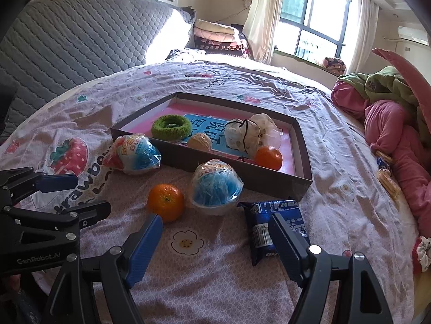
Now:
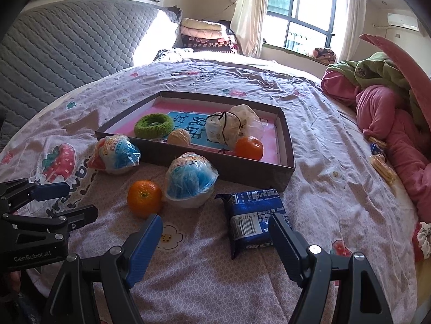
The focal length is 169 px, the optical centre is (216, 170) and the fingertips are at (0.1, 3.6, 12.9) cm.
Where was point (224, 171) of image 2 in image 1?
[245, 179]
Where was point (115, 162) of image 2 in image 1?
[135, 162]
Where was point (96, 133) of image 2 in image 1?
[111, 130]
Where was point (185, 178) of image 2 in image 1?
[215, 186]
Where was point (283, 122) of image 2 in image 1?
[299, 133]
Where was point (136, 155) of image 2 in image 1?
[156, 158]
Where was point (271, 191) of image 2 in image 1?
[292, 202]
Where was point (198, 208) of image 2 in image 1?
[222, 216]
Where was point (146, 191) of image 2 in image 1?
[169, 195]
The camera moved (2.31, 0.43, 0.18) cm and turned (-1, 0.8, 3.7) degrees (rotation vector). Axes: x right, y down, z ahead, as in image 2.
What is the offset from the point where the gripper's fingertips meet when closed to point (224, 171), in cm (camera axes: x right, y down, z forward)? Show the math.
Same point in image 1: (245, 179)
Lens distortion: small
Without the rotation = (245, 179) rotated by (1, -0.8, -3.7) degrees = (243, 174)
Parallax in x = 243 - 224 = 19 px
Pixels from centre = 243 - 216 = 27 px
Depth = (focal length * move right - pixels from centre * move ahead) / parallax = (169 * 2.31 - 27 * 0.18) / 19 = (390.39 - 4.86) / 19 = 385.53 / 19 = 20.3 cm
Right of the camera = (x - centre x) * depth / focal length = (224 - 216) * 20.3 / 169 = 1.0 cm
Down from the camera = (y - centre y) * depth / focal length = (171 - 170) * 20.3 / 169 = 0.1 cm
From the fingertips = (right, down, depth) - fingertips = (1.0, 0.1, 20.3) - (0.1, 3.6, 12.9) = (0.9, -3.5, 7.4) cm
Would closing now pinch that exact spot? no
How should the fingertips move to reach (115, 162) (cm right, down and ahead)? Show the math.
Same point in image 1: (135, 162)
Lens distortion: too large to triangulate
Depth ≈ 17.0 cm
Right of the camera ≈ -11.7 cm
Down from the camera ≈ -1.0 cm
From the fingertips = (right, down, depth) - fingertips = (-11.7, -1.0, 17.0) - (0.1, 3.6, 12.9) = (-11.8, -4.6, 4.1) cm
Would closing now pinch that exact spot? no
